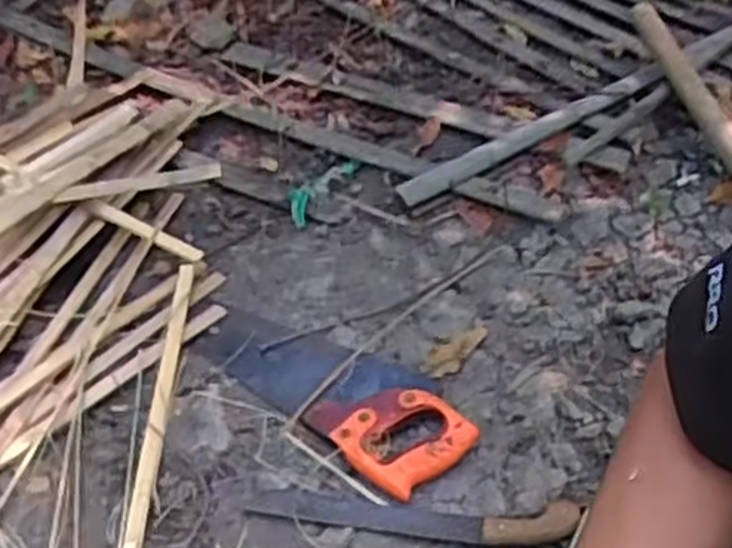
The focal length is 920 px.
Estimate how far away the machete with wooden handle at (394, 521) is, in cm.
89.2
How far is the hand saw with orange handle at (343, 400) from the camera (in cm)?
98.7
